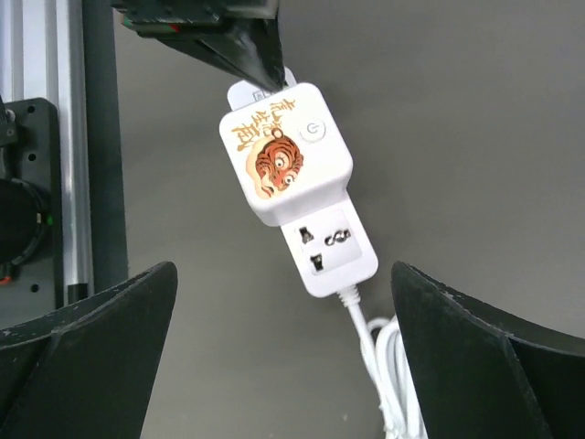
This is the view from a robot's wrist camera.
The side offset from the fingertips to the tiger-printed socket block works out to 0.002 metres right.
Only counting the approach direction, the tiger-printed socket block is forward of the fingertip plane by 0.061 metres.
